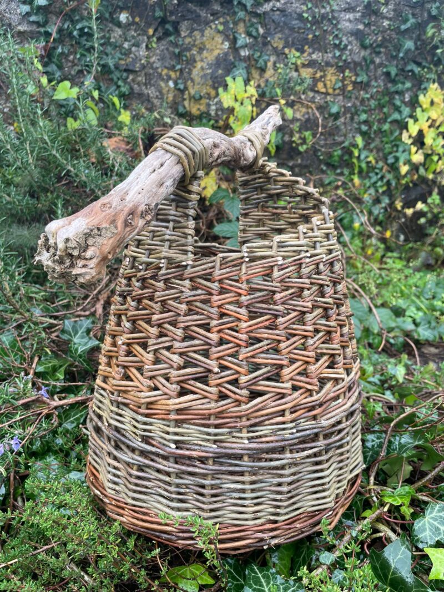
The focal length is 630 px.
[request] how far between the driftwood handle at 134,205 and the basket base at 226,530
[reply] Approximately 36.0 cm.
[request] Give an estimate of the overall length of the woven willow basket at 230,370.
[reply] Approximately 46.5 cm.
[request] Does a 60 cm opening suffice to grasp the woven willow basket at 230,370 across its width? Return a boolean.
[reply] True
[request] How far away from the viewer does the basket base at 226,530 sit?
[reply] Approximately 68.2 cm.
